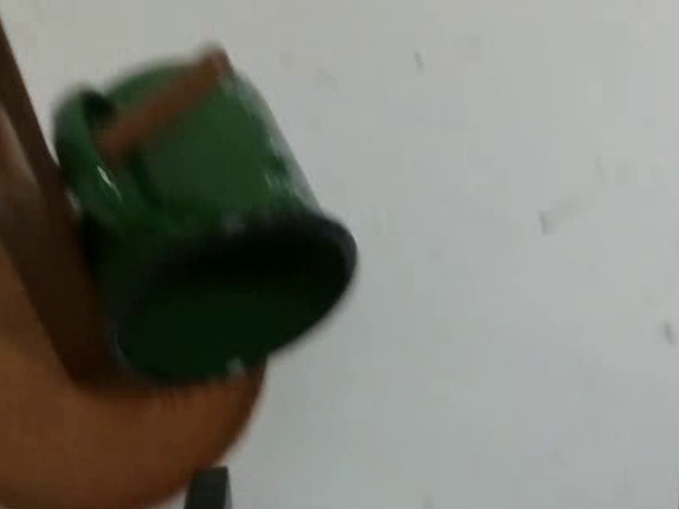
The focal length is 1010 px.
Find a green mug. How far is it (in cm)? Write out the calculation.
Location: (180, 249)
Edges: (87, 250), (307, 189)
Span in the image = sqrt((307 - 87)^2 + (250 - 189)^2) = 228 px
Real span: about 7.6 cm
Distance from the camera = focal length * real span / span in the image = 1010 * 7.6 / 228 = 33.7 cm
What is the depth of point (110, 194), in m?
0.306
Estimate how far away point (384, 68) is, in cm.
49.9
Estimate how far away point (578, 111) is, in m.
0.493
